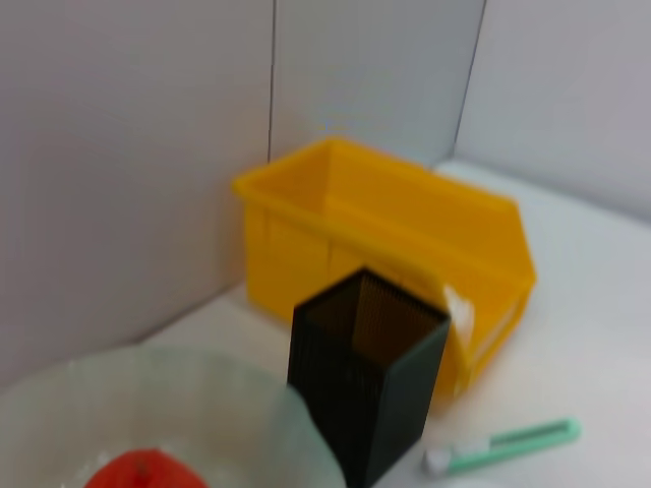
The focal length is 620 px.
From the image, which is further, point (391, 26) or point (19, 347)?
point (391, 26)

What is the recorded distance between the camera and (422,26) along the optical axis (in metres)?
0.671

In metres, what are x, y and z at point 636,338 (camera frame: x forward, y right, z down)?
(0.561, 0.284, 0.082)

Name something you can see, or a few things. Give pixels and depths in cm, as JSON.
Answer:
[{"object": "pen holder", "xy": [366, 391], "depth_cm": 35.8}, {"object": "art knife", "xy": [508, 445], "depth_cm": 43.9}]

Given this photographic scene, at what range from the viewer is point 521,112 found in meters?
0.812

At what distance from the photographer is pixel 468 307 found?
0.516 meters

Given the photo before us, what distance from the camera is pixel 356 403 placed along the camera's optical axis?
1.201ft

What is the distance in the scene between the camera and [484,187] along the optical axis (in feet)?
2.653

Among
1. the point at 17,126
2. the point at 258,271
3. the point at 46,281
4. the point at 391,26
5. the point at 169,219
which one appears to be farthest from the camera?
the point at 391,26

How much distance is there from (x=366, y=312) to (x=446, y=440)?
109 millimetres

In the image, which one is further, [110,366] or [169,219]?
[169,219]

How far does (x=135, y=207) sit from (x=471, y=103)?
0.554 m

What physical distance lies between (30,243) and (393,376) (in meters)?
0.230

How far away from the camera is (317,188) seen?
1.906 feet

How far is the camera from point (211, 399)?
0.406m

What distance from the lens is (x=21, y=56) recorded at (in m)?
0.327

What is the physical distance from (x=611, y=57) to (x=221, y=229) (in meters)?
0.514

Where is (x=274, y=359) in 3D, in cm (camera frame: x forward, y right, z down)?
(49.6, -3.6, 9.1)
